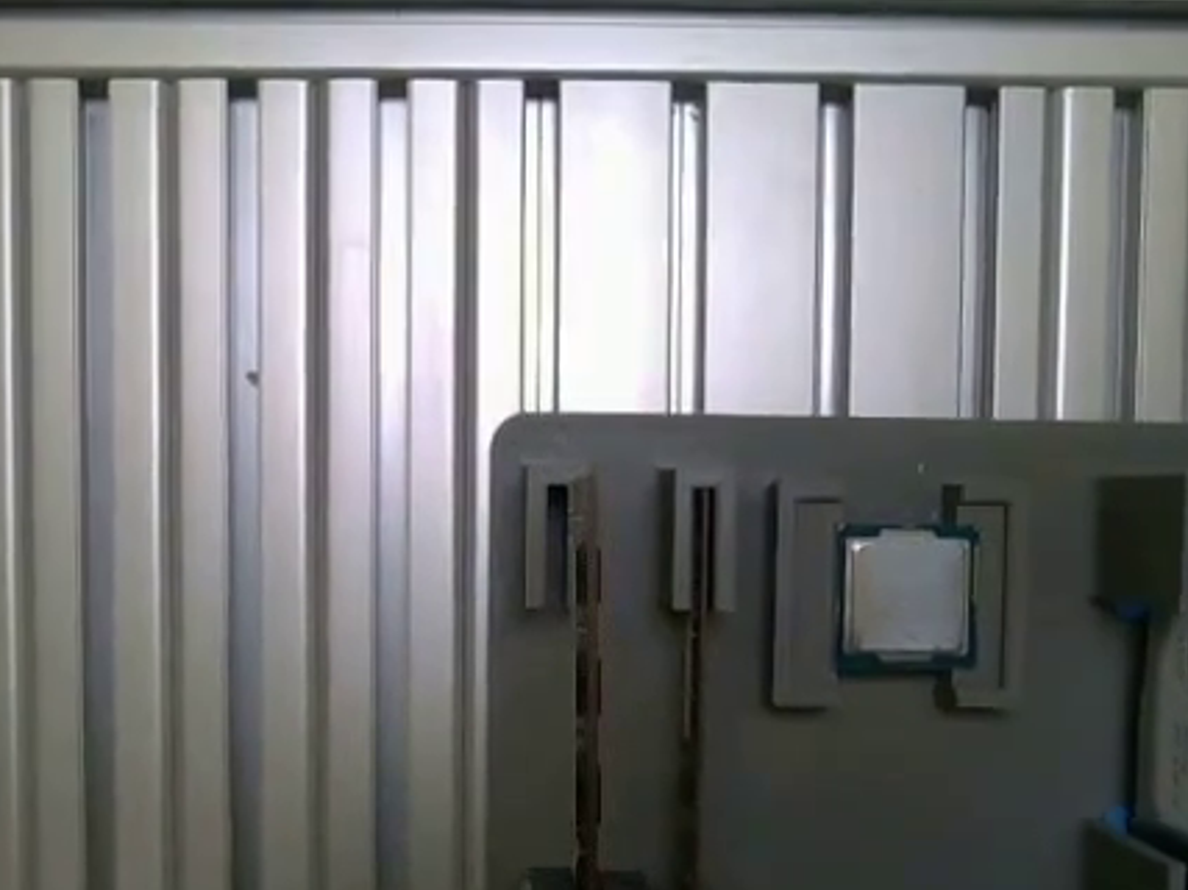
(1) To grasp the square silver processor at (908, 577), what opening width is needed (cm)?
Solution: 3.2 cm
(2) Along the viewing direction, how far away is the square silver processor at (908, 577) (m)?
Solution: 0.276 m
